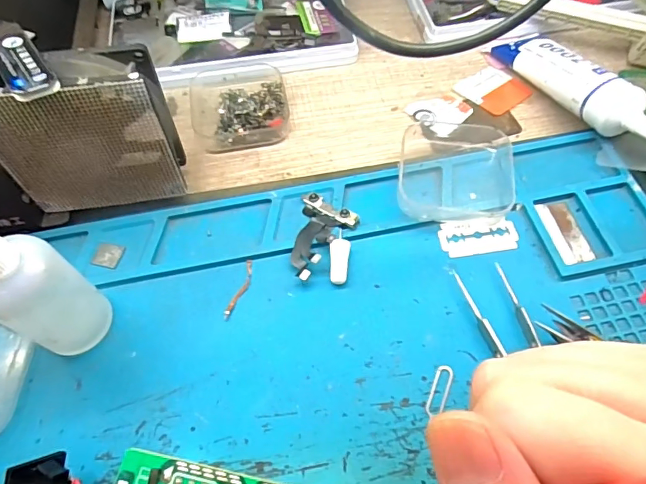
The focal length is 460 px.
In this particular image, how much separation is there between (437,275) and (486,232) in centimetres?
4.0

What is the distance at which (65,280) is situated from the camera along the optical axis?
19.1 centimetres

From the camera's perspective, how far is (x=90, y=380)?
0.219 metres

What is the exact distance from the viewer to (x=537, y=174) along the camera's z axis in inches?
10.81

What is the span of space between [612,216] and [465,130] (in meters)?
0.098

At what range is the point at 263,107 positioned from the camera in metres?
0.294

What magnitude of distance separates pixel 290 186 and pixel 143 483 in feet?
0.538

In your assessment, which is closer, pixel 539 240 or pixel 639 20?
pixel 539 240

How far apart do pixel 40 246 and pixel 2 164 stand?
0.218 feet

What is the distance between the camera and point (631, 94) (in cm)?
26.5

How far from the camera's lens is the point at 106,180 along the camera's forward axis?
9.54 inches

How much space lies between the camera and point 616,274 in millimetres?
242

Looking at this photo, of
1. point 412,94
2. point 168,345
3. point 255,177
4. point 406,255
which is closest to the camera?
point 168,345

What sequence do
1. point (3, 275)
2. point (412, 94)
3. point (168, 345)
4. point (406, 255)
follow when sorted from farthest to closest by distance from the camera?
1. point (412, 94)
2. point (406, 255)
3. point (168, 345)
4. point (3, 275)

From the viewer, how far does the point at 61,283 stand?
18.9cm

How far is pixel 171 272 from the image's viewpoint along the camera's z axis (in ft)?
0.804

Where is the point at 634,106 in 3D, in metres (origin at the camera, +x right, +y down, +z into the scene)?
(0.180, -0.078, 0.264)

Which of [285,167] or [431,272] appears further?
[285,167]

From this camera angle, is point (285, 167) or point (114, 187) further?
point (285, 167)

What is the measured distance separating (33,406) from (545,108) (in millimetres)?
343

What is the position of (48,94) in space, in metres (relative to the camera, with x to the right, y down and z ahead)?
(-0.113, -0.061, 0.189)

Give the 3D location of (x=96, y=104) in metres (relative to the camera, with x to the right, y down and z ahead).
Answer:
(-0.100, -0.060, 0.202)

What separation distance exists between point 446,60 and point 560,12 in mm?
81
